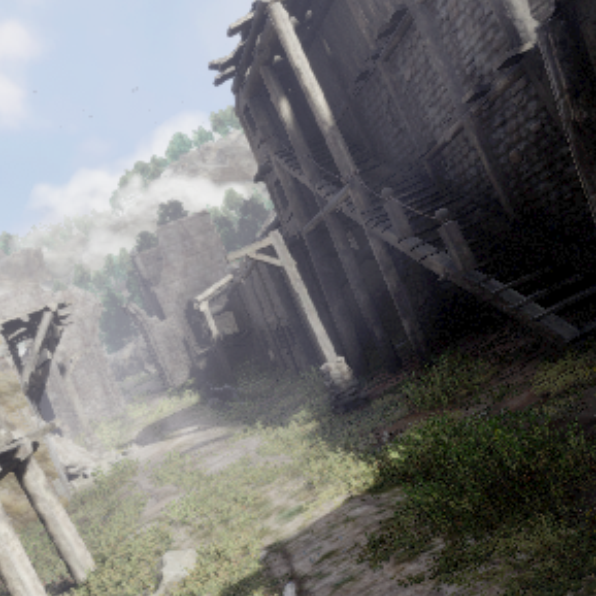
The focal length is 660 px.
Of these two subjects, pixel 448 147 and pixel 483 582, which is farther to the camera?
pixel 448 147

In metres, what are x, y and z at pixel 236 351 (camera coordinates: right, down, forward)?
(-4.32, 3.64, 44.40)

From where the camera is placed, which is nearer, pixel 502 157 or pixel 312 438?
pixel 312 438

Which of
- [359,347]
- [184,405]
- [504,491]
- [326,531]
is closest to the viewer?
[504,491]

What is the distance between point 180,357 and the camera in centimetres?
4574

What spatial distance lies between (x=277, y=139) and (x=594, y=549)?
1870 centimetres

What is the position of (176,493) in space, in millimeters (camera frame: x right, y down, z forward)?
(-2735, 4346, 14391)

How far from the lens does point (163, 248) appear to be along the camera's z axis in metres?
46.8

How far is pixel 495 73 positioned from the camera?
13953 mm

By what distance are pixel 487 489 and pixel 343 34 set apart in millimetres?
15824

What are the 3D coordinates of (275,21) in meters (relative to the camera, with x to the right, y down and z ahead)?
(-0.66, -7.30, 17.57)

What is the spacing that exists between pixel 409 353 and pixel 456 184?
5.57 meters

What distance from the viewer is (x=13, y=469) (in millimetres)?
9936

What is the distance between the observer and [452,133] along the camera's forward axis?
15922 mm

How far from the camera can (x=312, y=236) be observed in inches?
841

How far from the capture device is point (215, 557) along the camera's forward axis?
828 centimetres

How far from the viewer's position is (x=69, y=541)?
11.0 m

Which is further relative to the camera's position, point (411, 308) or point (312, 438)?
point (411, 308)

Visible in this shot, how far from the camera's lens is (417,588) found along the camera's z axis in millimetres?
5060

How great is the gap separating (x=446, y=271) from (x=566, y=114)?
17.6 ft

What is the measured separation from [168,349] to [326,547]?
3981 centimetres

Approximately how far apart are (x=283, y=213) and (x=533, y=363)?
12.7 metres

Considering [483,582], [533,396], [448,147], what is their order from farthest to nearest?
[448,147], [533,396], [483,582]
